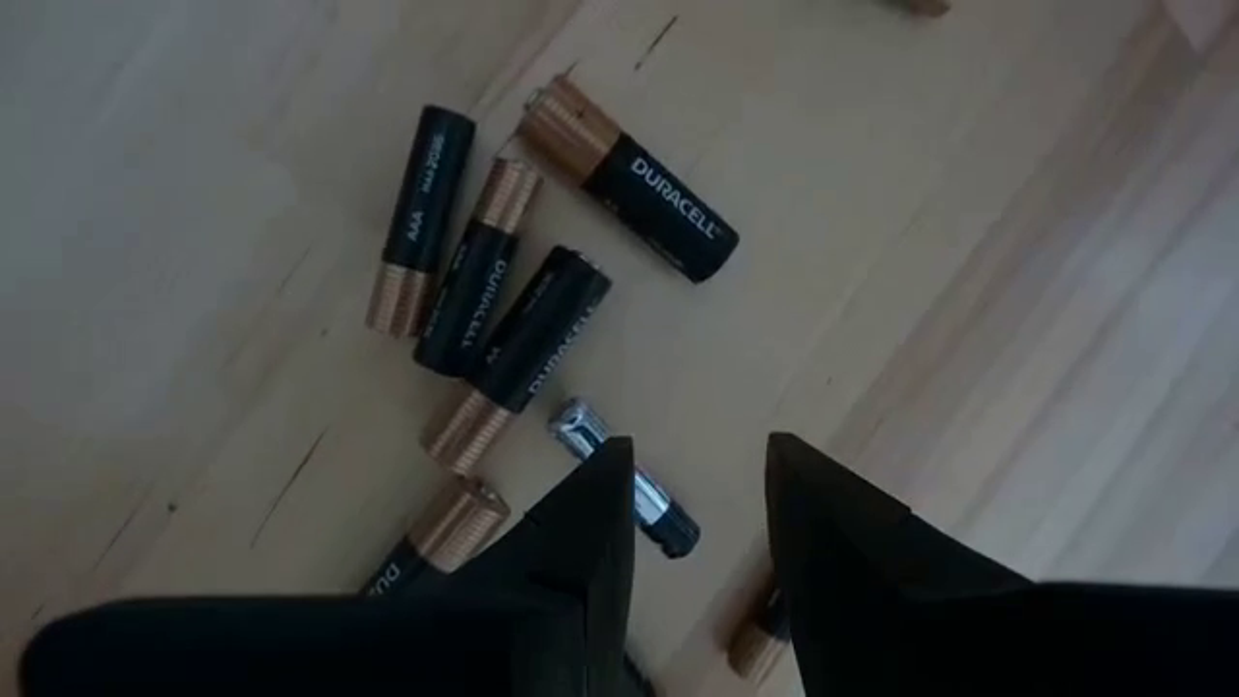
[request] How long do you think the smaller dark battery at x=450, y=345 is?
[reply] 4.3cm.
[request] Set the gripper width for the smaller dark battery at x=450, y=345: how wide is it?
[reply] 1.0cm.
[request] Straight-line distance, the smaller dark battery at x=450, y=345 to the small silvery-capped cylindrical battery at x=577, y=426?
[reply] 3.1cm.
